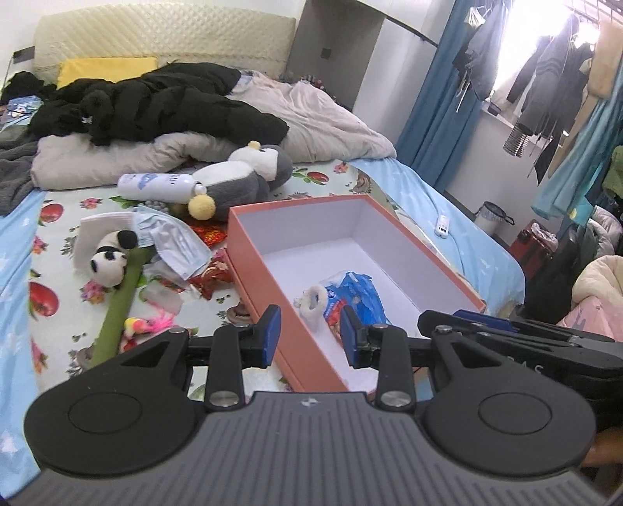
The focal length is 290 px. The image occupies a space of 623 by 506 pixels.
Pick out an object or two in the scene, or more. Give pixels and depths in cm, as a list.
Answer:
- green stem (118, 313): 36.5 cm
- white remote (443, 226): 85.1 cm
- open orange box (253, 249): 40.2 cm
- blue tissue pack (358, 296): 49.0 cm
- black jacket (156, 105): 65.7 cm
- white bottle (156, 187): 52.2 cm

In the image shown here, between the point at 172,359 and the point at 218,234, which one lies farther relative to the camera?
the point at 218,234

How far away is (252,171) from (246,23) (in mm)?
1723

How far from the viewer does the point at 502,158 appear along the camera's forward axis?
2.018 metres

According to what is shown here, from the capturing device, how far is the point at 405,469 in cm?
3.8

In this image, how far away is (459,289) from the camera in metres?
0.464

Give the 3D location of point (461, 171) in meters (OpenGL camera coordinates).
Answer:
(1.394, 0.686, -2.386)

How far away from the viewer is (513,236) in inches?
80.41

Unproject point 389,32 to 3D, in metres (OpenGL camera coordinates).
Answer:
(0.589, 1.600, -1.704)

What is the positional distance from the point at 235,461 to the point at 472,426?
0.154 ft

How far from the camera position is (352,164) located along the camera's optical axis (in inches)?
41.30

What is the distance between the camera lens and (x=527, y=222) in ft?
6.401

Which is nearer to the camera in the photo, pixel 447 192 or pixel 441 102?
pixel 441 102

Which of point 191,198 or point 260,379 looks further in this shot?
point 191,198

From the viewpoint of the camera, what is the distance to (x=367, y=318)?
1.504ft

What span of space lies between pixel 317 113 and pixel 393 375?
1377 millimetres

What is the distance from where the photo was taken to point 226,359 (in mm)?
77

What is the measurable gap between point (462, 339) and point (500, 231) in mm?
2568
